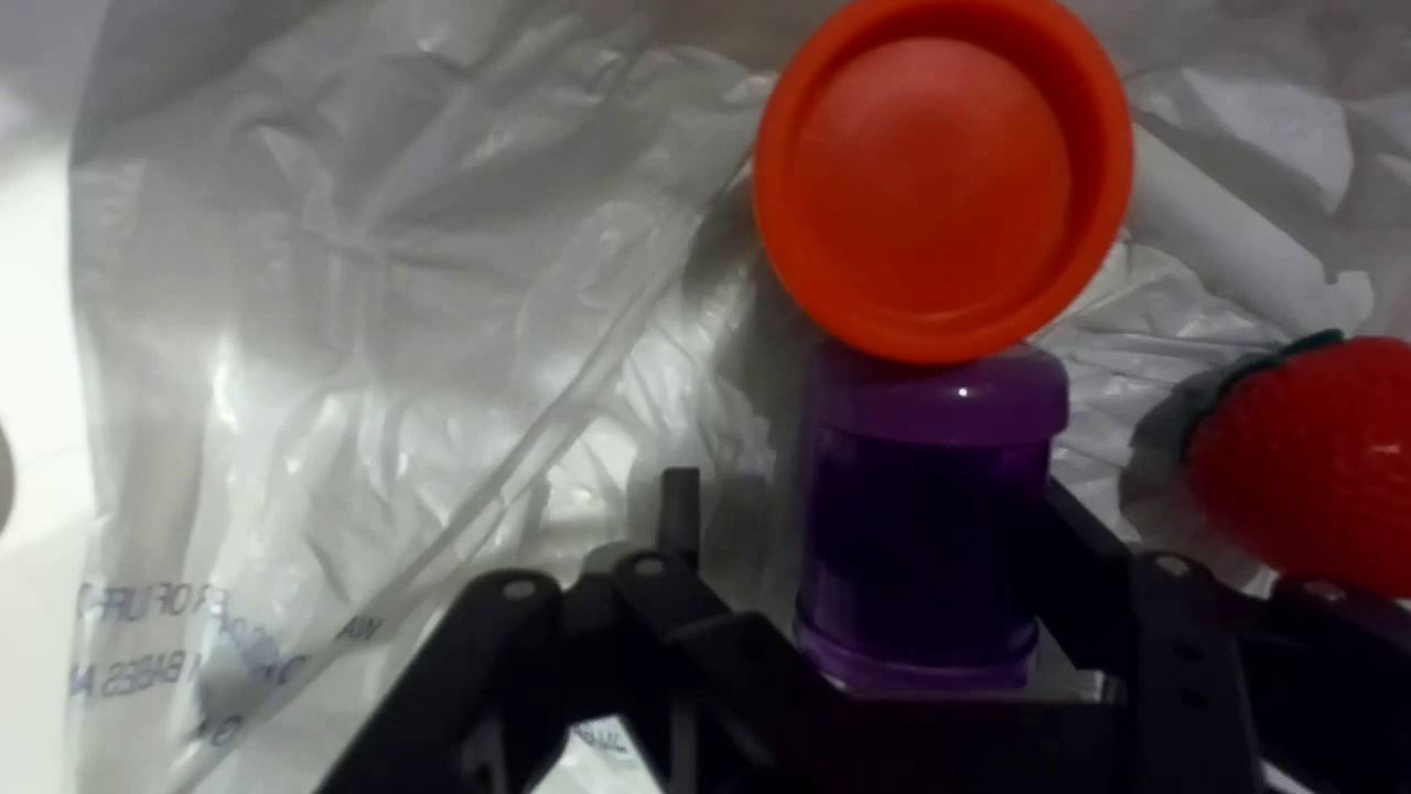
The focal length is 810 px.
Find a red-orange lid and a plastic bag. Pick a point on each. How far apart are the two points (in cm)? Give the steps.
Red-orange lid: pixel (943, 150), depth: about 10.9 cm
Plastic bag: pixel (438, 318), depth: about 15.0 cm
Offset in the image plane: about 8.4 cm
Depth offset = 15.0 - 10.9 = 4.1 cm
Straight-line distance = sqrt(offset in the image plane^2 + depth offset^2) = sqrt(8.4^2 + 4.1^2) = 9.3 cm
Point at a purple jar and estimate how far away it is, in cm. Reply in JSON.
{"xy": [928, 437], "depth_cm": 12.6}
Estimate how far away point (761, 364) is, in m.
0.157
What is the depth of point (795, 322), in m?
0.155
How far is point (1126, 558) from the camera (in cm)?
12.4
